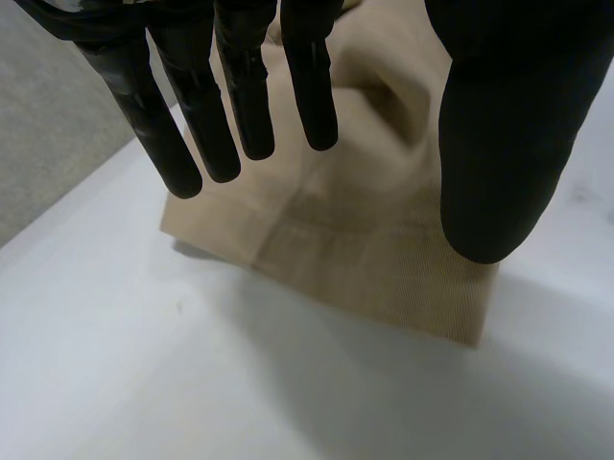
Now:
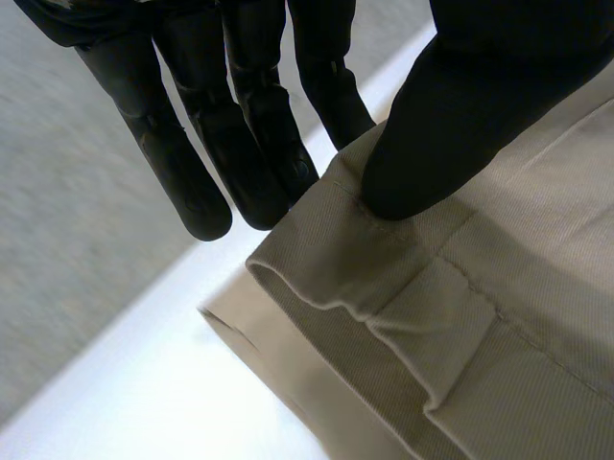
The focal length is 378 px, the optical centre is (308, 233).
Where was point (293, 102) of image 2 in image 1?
hidden
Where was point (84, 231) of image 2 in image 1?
out of view
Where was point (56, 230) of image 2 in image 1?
out of view
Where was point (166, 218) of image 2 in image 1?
[65, 138]
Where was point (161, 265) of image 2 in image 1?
[62, 186]
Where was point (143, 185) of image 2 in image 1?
[37, 99]
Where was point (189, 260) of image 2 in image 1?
[91, 180]
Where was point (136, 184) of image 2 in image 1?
[29, 97]
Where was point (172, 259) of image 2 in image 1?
[73, 180]
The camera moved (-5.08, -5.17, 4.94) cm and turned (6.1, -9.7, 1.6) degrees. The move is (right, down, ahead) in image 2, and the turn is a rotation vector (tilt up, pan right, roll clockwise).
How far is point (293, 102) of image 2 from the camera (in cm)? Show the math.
Same point in image 1: hidden, so can't triangulate
Estimated depth: about 68.5 cm
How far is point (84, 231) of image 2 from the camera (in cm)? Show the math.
Same point in image 1: out of view, so can't triangulate
Estimated depth: about 55.5 cm
